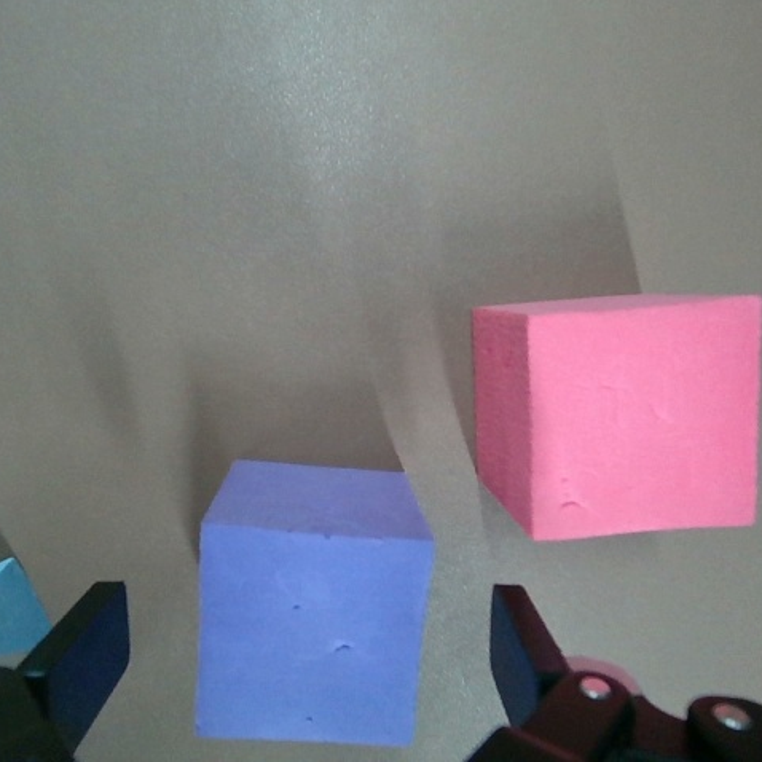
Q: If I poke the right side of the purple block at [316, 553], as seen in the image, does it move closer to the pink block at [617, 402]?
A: No
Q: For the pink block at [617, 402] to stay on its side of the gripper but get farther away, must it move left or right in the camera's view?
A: Right
